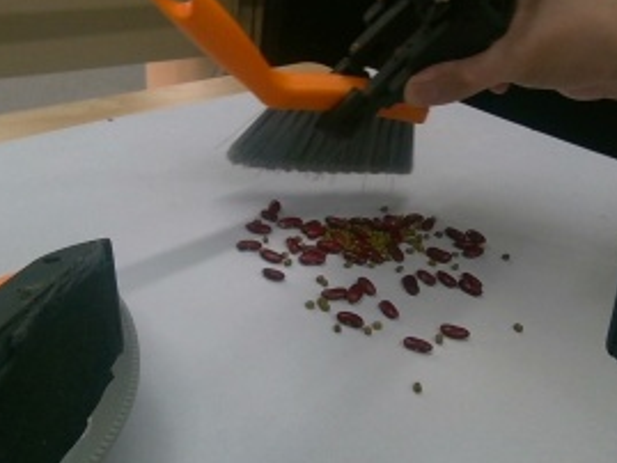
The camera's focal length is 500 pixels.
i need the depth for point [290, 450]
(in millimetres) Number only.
204
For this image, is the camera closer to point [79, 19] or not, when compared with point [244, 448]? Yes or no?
No.
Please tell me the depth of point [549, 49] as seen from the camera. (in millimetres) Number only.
270
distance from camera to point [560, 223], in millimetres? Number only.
404
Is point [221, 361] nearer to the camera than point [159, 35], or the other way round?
point [221, 361]
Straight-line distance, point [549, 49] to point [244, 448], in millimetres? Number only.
254
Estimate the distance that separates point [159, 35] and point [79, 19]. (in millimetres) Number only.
254
